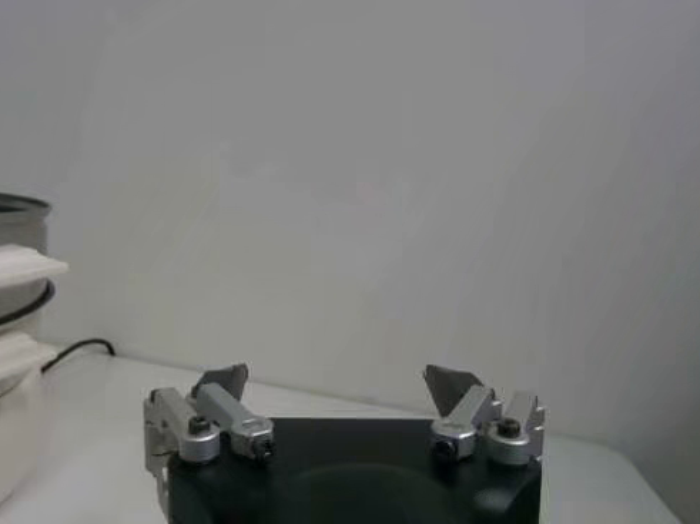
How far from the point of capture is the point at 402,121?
20.54 inches

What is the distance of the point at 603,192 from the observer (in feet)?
1.65

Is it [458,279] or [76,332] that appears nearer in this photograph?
[458,279]

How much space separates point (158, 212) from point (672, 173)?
0.57 metres

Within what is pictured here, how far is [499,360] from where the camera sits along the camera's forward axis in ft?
1.80

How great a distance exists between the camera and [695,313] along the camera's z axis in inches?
19.99

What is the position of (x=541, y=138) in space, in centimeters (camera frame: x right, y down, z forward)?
(19.6, -12.7, 50.3)

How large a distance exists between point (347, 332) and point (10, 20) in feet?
1.92

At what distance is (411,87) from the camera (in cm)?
51.5

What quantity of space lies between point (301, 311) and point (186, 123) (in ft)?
0.88

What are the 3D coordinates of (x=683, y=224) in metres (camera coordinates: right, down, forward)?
(0.332, -0.038, 0.495)

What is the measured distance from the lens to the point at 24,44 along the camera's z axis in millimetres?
577

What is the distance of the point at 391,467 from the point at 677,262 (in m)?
0.48

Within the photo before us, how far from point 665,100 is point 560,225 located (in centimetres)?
14.9

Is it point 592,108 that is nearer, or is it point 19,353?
point 19,353

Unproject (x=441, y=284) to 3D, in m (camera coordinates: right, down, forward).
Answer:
(0.102, 0.025, 0.544)

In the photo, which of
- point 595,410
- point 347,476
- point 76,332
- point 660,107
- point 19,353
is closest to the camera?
point 347,476

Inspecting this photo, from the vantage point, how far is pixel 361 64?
0.52 metres

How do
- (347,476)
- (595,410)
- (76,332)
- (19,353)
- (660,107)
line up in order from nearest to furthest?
(347,476), (19,353), (660,107), (595,410), (76,332)

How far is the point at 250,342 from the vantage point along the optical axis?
59.4 centimetres

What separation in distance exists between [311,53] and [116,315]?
421 mm

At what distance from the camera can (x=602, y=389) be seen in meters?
0.54

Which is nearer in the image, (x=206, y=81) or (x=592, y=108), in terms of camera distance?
(x=592, y=108)
